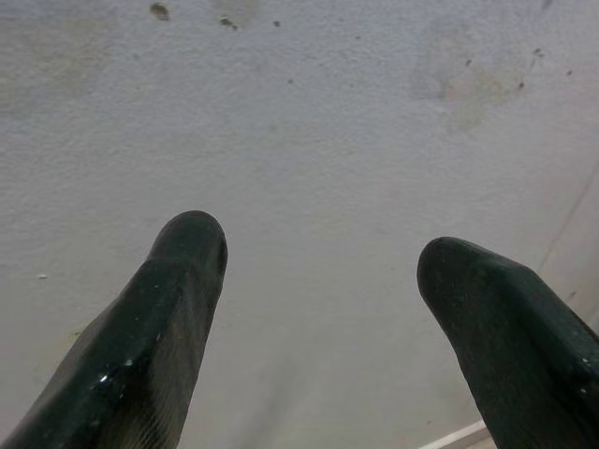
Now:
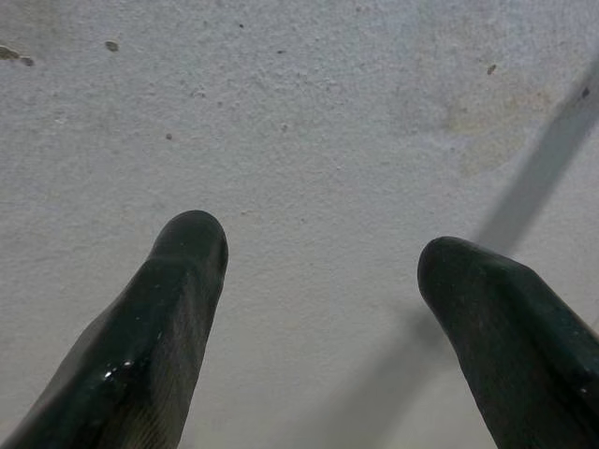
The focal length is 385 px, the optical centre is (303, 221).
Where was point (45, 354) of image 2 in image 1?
hidden
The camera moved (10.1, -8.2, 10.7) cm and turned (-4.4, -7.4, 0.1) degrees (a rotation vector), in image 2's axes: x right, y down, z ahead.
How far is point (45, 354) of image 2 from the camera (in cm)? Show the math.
Match in image 1: hidden, so can't triangulate
Depth by eye: about 19.1 cm
